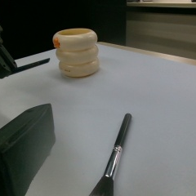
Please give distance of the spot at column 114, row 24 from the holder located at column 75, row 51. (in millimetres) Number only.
1133

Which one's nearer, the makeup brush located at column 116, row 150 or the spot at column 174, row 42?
makeup brush located at column 116, row 150

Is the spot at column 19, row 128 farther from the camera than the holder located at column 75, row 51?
No.

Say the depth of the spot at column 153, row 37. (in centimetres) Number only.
159.2

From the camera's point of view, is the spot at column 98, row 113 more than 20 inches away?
No.

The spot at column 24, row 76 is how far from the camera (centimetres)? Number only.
48.5

